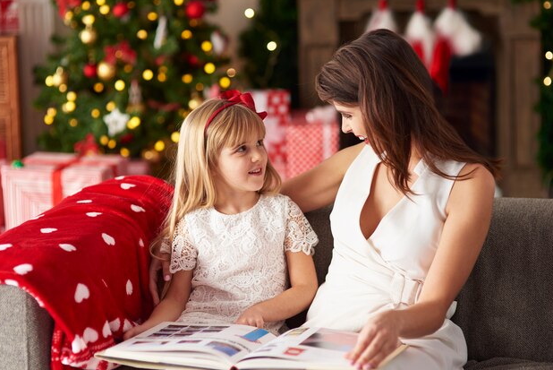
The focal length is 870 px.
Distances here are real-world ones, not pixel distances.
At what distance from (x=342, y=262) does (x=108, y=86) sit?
2.97m

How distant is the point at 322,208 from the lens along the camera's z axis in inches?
87.9

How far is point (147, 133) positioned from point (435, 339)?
3.08 m

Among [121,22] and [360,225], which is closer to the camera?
[360,225]

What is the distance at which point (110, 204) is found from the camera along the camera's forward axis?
7.00 feet

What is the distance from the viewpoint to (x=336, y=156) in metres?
2.17

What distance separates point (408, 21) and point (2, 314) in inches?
163

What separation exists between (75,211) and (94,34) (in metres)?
2.65

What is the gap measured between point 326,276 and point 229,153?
0.38 m

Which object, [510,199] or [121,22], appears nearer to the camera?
[510,199]

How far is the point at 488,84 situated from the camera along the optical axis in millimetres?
5341

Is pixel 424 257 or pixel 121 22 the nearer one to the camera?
pixel 424 257

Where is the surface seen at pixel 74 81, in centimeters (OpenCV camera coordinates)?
(-108, -55, 467)

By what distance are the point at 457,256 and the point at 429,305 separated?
12 cm

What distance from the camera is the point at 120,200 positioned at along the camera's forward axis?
2168mm

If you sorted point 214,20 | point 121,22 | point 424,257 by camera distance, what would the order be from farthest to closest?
point 214,20
point 121,22
point 424,257

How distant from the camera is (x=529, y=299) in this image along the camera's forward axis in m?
2.02

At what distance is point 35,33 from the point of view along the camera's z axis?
522 centimetres

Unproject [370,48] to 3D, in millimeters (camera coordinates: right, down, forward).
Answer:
(200, -291, 1869)

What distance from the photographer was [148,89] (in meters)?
4.70

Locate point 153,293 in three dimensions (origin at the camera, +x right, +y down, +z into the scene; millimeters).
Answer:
(-290, 255, 2062)

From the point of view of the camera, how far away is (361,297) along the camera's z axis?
6.23 feet

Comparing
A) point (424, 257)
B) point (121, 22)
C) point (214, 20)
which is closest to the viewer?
point (424, 257)
